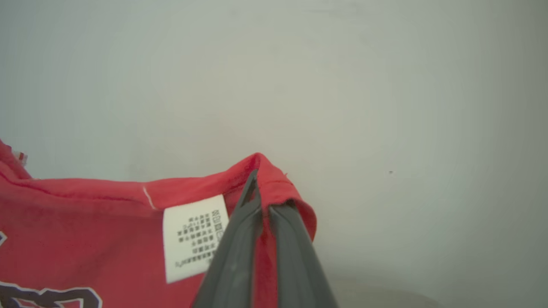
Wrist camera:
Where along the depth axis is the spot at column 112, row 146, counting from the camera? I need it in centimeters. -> Around 57.3 centimeters
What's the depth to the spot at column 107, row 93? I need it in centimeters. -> Around 52.1 centimeters
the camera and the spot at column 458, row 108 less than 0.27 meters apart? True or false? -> False
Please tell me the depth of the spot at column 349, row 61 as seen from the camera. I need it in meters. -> Around 0.372 meters
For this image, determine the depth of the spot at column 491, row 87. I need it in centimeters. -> Around 32.7 centimeters
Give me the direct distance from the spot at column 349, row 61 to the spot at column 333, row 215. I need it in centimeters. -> Around 33.8 centimeters
